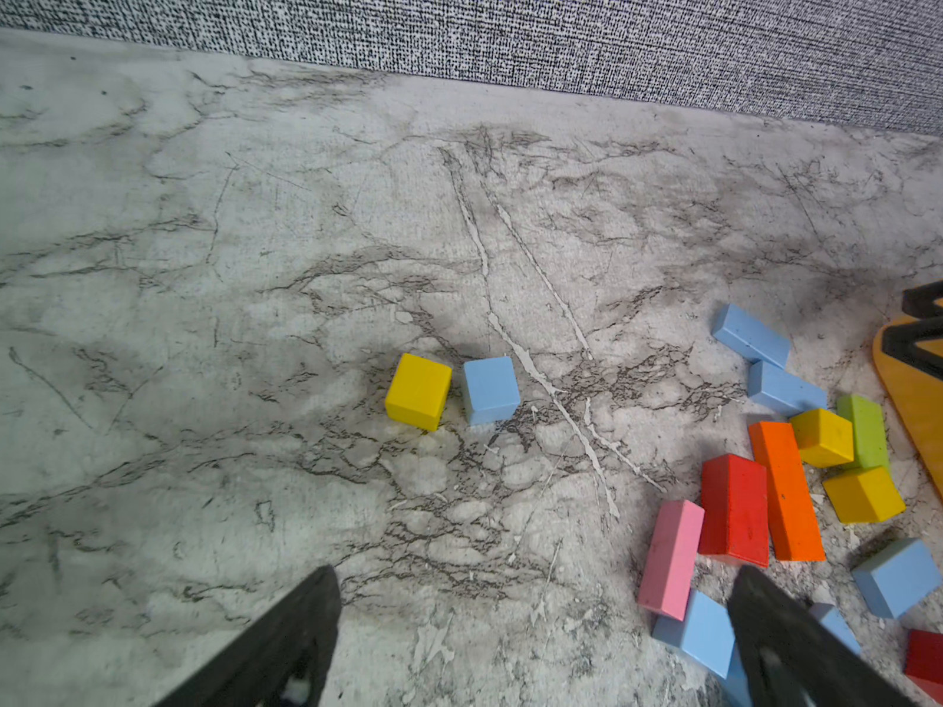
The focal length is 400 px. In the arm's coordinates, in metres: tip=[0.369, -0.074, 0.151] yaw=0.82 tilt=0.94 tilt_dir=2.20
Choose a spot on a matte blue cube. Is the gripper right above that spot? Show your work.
Matte blue cube: pixel (490, 376)
Where the gripper would land: (463, 571)
Error right in the image ≈ 0.005 m
Error up in the image ≈ 0.095 m
Image right, in the arm's axes = (cos(yaw), sin(yaw)) = (cos(0.82), sin(0.82)) = (0.682, 0.731)
Image up, in the arm's axes = (-sin(yaw), cos(yaw)) = (-0.731, 0.682)
Move = error right * image right + error up * image up = 0.005 * (0.682, 0.731) + 0.095 * (-0.731, 0.682) = (-0.066, 0.068) m
Target = tip + move = (0.369, -0.074) + (-0.066, 0.068) = (0.303, -0.006) m
Length of the move = sqrt((-0.066)^2 + 0.068^2) = 0.095 m
Lined up (within 0.02 m)? 0.095 >= 0.02, so no
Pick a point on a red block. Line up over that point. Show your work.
Red block: pixel (734, 479)
Where the gripper would land: (463, 571)
Error right in the image ≈ 0.161 m
Error up in the image ≈ 0.047 m
Image right, in the arm's axes = (cos(yaw), sin(yaw)) = (cos(0.82), sin(0.82)) = (0.682, 0.731)
Image up, in the arm's axes = (-sin(yaw), cos(yaw)) = (-0.731, 0.682)
Move = error right * image right + error up * image up = 0.161 * (0.682, 0.731) + 0.047 * (-0.731, 0.682) = (0.075, 0.150) m
Target = tip + move = (0.369, -0.074) + (0.075, 0.150) = (0.444, 0.076) m
Length of the move = sqrt(0.075^2 + 0.150^2) = 0.168 m
Lined up already (within 0.02 m)? 0.168 >= 0.02, so no
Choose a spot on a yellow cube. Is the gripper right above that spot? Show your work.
Yellow cube: pixel (419, 386)
Where the gripper would land: (463, 571)
Error right in the image ≈ -0.034 m
Error up in the image ≈ 0.086 m
Image right, in the arm's axes = (cos(yaw), sin(yaw)) = (cos(0.82), sin(0.82)) = (0.682, 0.731)
Image up, in the arm's axes = (-sin(yaw), cos(yaw)) = (-0.731, 0.682)
Move = error right * image right + error up * image up = -0.034 * (0.682, 0.731) + 0.086 * (-0.731, 0.682) = (-0.086, 0.034) m
Target = tip + move = (0.369, -0.074) + (-0.086, 0.034) = (0.283, -0.040) m
Length of the move = sqrt((-0.086)^2 + 0.034^2) = 0.092 m
Lined up (within 0.02 m)? 0.092 >= 0.02, so no
